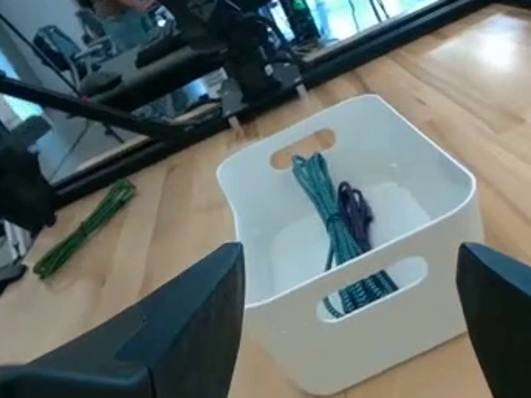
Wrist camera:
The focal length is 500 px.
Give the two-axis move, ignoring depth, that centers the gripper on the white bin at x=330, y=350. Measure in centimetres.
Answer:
Left: 0.0 centimetres, down: 12.4 centimetres.
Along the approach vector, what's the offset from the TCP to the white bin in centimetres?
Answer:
About 11.9 centimetres.
